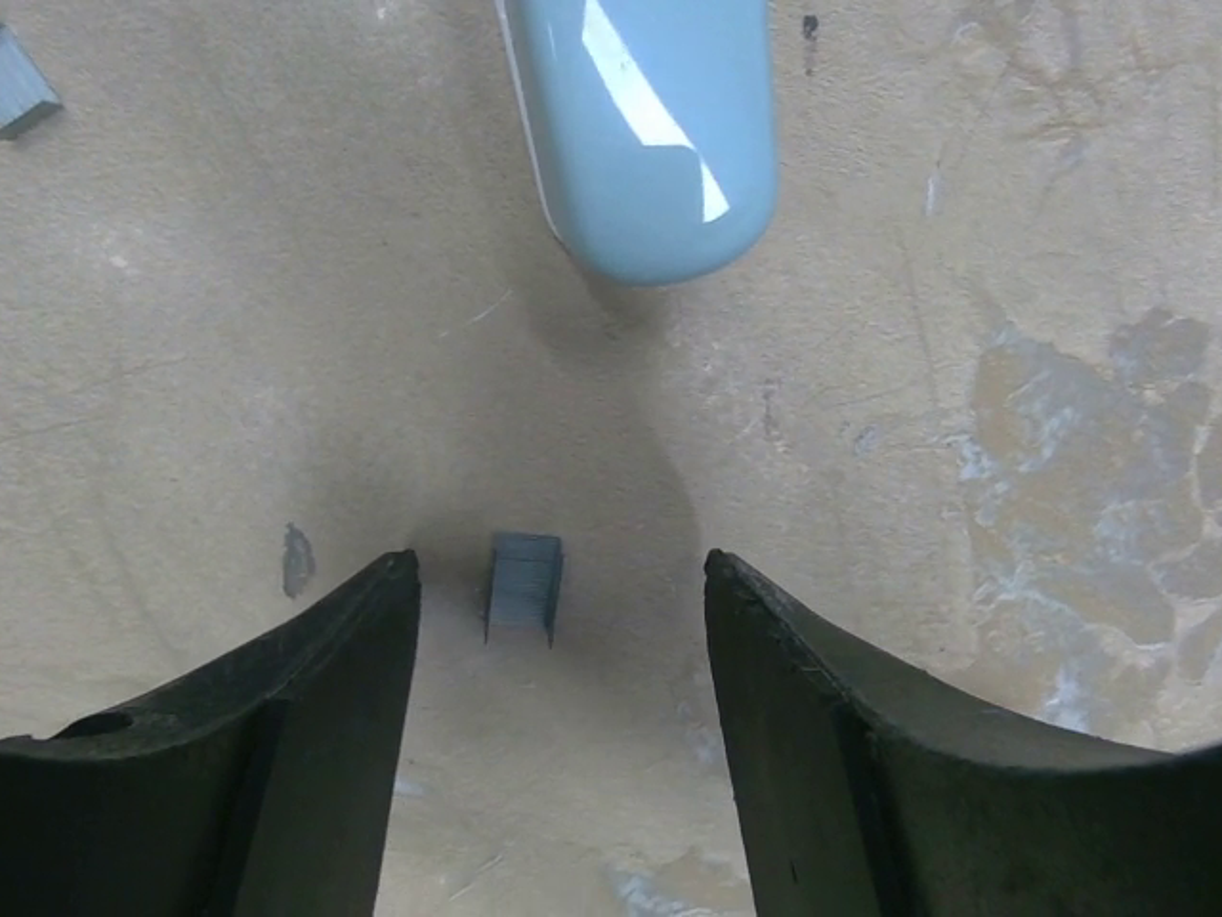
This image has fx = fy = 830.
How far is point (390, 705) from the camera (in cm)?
12.5
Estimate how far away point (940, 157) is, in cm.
13.8
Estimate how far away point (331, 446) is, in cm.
14.5
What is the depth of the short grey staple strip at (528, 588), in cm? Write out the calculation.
Physical size: about 1.3 cm
Edge pixels: (488, 584), (558, 592)
Size in the image = sqrt((558 - 488)^2 + (592 - 584)^2) = 70 px
Distance from the camera = focal length * physical size / size in the image = 830 * 1.3 / 70 = 15.4 cm
